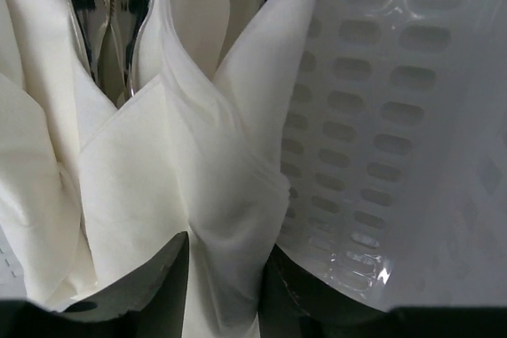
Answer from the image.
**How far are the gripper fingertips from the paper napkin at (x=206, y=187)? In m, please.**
0.050

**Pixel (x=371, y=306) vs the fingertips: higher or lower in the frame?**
lower

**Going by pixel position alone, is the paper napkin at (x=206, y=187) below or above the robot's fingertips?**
above

